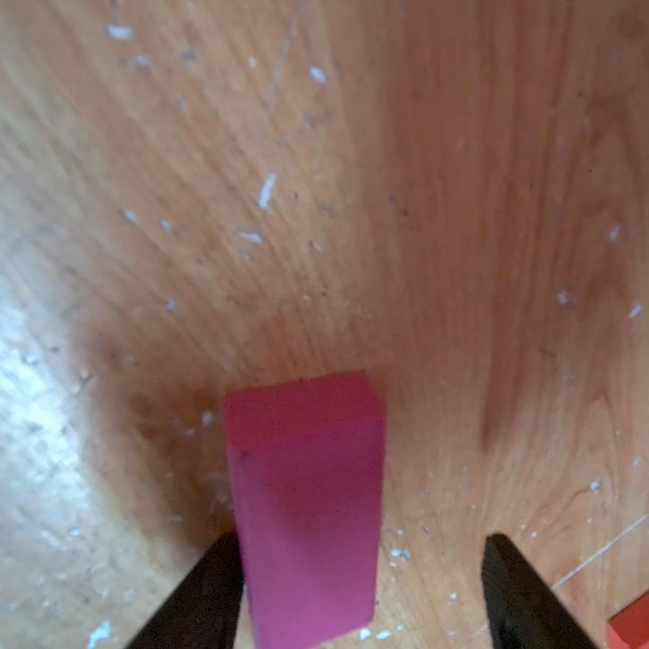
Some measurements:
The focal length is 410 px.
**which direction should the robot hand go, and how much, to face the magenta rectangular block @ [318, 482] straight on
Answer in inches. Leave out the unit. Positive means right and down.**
[-0.3, -1.1]

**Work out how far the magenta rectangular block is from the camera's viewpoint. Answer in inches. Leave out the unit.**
3.0

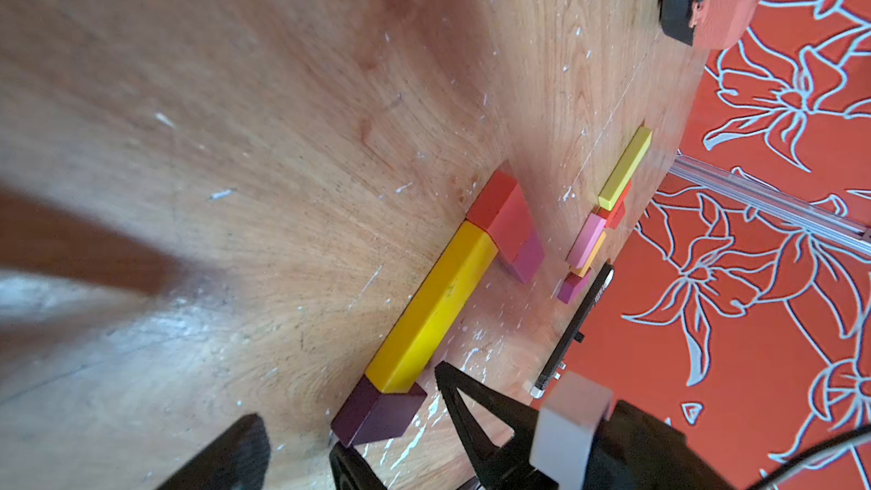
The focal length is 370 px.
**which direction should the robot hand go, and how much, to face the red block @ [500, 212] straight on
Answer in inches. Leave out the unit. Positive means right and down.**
[1.1, -0.3]

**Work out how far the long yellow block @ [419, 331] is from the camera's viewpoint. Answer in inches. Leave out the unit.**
7.3

